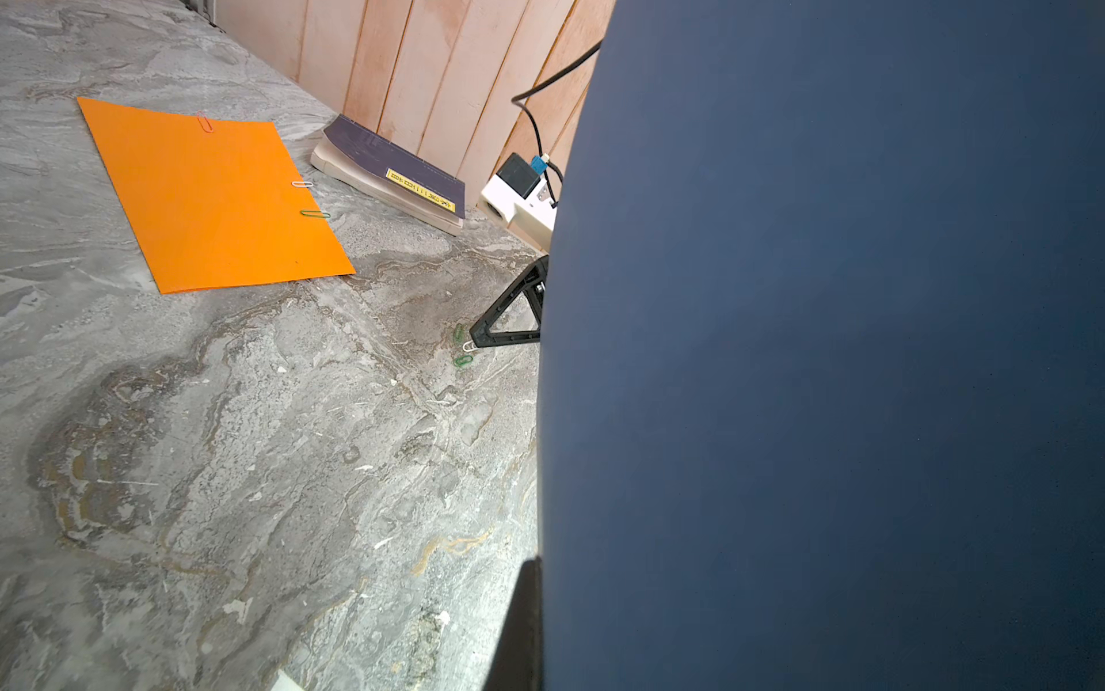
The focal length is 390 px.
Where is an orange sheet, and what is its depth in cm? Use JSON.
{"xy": [208, 191], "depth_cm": 35.5}
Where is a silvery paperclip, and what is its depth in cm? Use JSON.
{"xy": [302, 185], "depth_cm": 41.9}
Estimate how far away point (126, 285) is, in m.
0.278
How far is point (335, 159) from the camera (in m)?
0.450
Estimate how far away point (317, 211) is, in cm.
41.0
